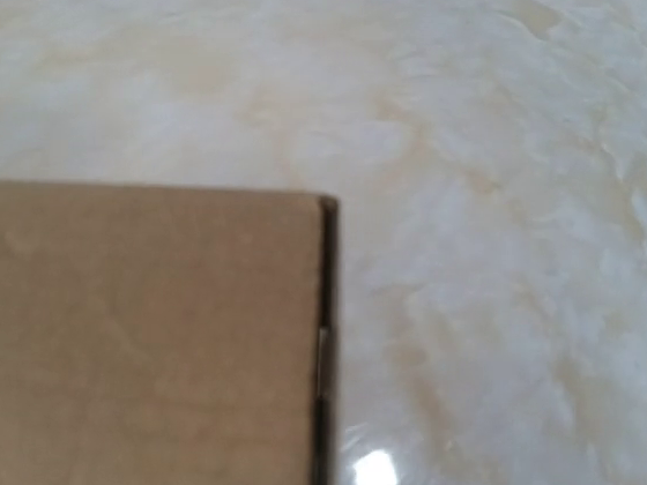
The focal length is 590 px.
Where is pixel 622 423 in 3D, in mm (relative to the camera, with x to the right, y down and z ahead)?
(102, 61, 184)

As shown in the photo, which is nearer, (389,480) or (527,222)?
(389,480)

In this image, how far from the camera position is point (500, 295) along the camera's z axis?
21.0cm

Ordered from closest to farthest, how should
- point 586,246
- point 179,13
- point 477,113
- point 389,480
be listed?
1. point 389,480
2. point 586,246
3. point 477,113
4. point 179,13

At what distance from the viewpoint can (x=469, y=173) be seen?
23.8cm

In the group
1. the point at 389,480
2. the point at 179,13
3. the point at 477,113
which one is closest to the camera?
the point at 389,480

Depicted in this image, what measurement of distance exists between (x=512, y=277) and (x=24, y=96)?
243 millimetres

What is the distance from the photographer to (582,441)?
182 millimetres

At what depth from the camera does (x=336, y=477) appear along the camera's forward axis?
179mm

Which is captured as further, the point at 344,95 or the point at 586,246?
the point at 344,95

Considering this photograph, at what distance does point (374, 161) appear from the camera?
242mm

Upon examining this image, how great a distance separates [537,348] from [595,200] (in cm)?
7.3

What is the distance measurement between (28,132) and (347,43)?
15.9 cm

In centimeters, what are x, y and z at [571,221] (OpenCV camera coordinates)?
(9.9, -0.9, 22.5)

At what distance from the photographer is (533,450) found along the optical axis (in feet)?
0.59

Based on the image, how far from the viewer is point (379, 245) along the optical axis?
0.726 feet

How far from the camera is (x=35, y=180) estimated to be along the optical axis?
0.795ft

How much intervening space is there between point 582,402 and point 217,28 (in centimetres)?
24.0

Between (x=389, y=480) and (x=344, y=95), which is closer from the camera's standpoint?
(x=389, y=480)

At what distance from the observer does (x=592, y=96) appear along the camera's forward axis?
0.26 metres

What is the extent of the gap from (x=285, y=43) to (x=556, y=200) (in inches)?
5.82

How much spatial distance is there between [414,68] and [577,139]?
8.1 cm

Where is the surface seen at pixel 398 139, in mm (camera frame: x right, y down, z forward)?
(32, -44, 248)
